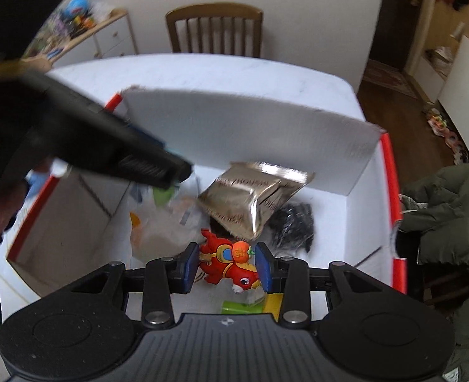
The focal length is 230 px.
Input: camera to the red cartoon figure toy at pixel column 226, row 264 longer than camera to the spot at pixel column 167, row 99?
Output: No
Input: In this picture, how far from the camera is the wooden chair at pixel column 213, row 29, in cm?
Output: Around 91.0 centimeters
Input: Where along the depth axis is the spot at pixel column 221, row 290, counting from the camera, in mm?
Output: Around 205 millimeters
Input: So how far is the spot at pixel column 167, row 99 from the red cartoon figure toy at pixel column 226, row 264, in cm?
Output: Around 17.0 centimeters
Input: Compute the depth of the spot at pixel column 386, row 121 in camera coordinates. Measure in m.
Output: Around 1.507 meters
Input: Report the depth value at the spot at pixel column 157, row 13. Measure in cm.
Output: Around 91.1 centimeters
